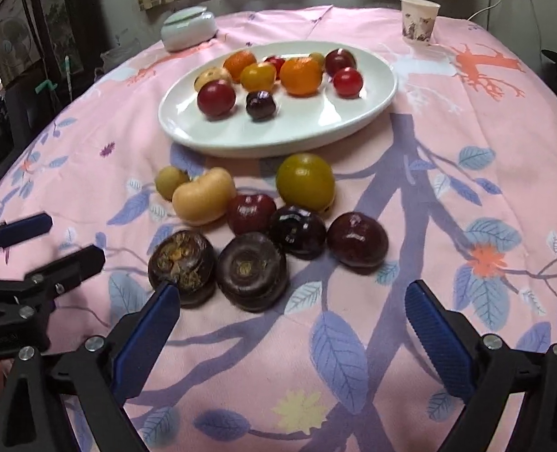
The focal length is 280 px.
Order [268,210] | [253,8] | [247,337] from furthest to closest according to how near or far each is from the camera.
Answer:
[253,8], [268,210], [247,337]

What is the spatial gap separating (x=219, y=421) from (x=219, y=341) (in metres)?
0.046

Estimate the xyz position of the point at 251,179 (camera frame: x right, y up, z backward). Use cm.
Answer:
(-2.1, 3.7, -21.8)

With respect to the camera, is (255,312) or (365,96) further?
(365,96)

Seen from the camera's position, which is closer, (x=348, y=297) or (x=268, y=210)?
(x=348, y=297)

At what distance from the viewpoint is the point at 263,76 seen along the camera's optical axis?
269 mm

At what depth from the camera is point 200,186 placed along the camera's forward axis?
7.00 inches

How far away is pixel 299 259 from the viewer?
0.553ft

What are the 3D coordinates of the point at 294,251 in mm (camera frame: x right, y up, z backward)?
(9, -15, -160)

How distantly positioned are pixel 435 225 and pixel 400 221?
0.024 meters

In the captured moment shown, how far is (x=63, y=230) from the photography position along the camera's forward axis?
8.50 inches

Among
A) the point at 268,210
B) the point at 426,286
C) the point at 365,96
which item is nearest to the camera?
the point at 426,286

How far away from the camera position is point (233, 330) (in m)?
0.146

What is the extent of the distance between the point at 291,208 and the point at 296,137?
2.26 inches

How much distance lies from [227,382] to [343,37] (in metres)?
0.539

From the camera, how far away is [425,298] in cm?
9.1

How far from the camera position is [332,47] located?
314 millimetres

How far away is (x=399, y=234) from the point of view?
0.167 m

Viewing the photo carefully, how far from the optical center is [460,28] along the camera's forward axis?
41.9 cm

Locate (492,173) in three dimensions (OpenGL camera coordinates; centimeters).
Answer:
(17.6, 4.0, -17.9)

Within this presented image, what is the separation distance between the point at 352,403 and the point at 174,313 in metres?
0.092

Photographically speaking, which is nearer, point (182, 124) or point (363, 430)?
point (363, 430)

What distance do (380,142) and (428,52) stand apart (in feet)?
0.916
